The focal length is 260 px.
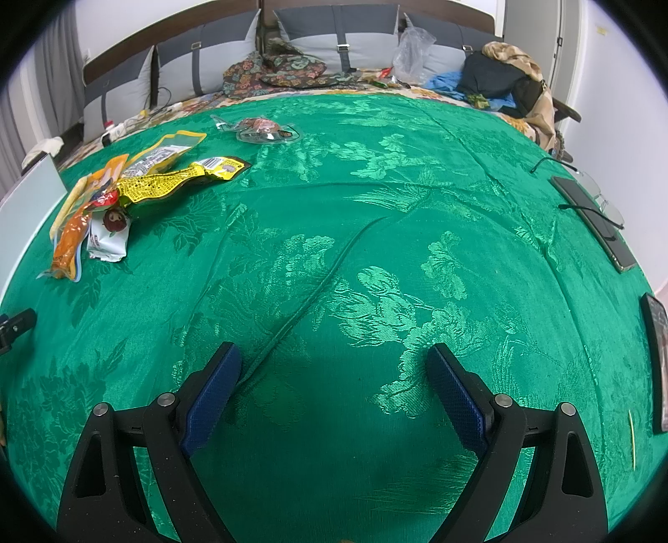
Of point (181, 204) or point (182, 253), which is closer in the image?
point (182, 253)

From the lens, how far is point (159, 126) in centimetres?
39.5

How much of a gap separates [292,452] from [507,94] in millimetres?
1309

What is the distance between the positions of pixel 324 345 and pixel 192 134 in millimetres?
299

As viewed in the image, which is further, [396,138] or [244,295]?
[396,138]

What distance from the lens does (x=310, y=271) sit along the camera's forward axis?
14.4cm

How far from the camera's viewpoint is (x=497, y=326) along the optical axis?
119 mm

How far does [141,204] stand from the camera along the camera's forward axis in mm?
199

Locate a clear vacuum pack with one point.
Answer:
(262, 129)

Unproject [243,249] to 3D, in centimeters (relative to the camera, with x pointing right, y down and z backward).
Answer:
(-5.6, -1.7, -15.5)

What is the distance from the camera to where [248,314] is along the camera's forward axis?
12.7 cm

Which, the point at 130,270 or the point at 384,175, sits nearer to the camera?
the point at 130,270

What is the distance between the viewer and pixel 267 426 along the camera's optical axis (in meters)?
0.094

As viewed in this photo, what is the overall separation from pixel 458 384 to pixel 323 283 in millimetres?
86

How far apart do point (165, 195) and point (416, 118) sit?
1.135 feet

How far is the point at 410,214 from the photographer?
17.4 cm

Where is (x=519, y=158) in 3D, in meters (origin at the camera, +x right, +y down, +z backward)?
(0.263, -0.164, -0.261)

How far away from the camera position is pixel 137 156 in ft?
0.742
